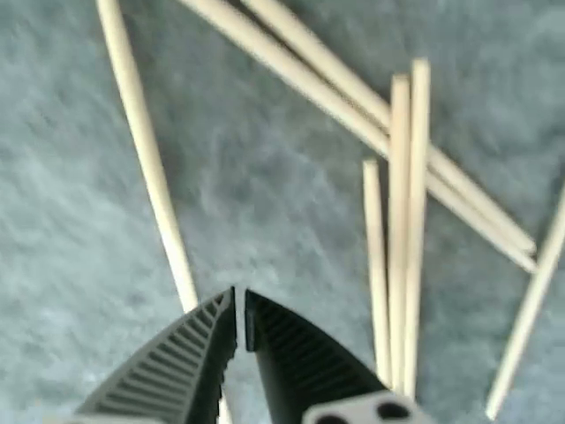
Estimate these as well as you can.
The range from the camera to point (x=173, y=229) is 132 mm.
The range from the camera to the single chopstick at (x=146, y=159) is 117 mm.
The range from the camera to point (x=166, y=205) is 127 mm.
